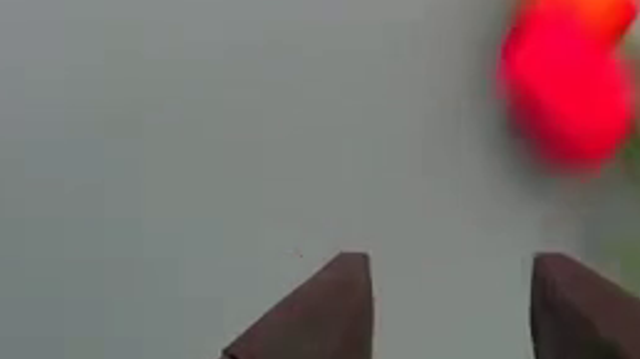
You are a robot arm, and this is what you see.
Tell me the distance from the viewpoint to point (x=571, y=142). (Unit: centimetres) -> Roughly 21.9 cm from the viewpoint.
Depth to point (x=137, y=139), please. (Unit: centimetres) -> Close to 19.5 cm.
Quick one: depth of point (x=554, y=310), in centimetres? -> Around 9.0 cm.
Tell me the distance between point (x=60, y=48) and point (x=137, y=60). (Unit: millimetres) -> Around 18 mm, point to point.
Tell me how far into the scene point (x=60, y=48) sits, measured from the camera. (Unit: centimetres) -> I'd say 19.3 cm.
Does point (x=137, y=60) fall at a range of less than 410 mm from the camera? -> yes
